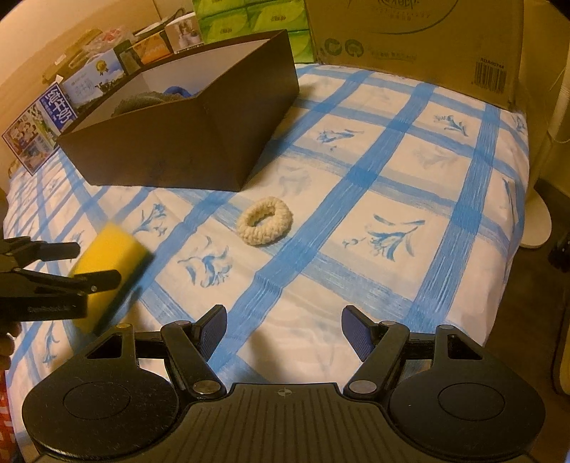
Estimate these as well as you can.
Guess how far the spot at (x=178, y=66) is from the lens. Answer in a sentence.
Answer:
It's 15.4 inches away.
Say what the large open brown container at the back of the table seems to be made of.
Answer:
Cardboard
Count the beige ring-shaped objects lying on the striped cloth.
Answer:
There is one beige ring-shaped object on the cloth.
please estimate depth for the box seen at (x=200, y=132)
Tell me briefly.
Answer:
Somewhere near 8.6 inches.
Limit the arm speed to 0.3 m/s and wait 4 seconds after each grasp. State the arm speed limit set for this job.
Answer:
The arm speed limit is 0.3 m/s.
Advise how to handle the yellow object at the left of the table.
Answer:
Grip gently, avoid crushing it
